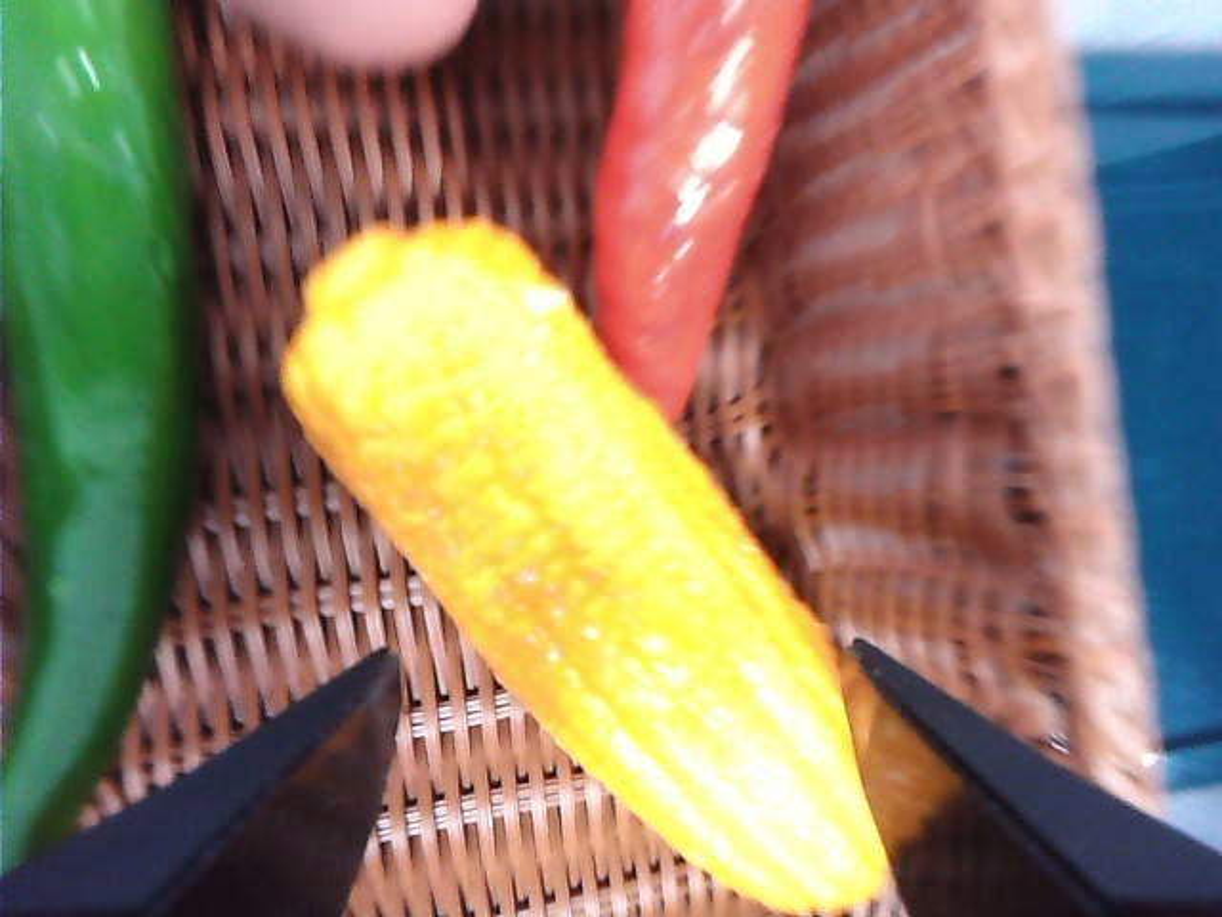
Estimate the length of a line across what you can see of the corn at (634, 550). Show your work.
Real size ≈ 4.5 cm
Edges: (489, 664), (717, 486)
Size in the image = √((717 - 489)² + (664 - 486)²) = 289 px
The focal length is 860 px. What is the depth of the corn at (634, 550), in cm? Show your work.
Depth = focal length · real size / size in the image = 860 · 4.5 / 289 = 13.4 cm
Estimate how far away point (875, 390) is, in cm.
15.5
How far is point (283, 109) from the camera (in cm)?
15.7
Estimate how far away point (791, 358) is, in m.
0.17
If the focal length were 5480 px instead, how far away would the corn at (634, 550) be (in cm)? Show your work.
Depth = focal length · real size / size in the image = 5480 · 4.5 / 289 = 85.3 cm
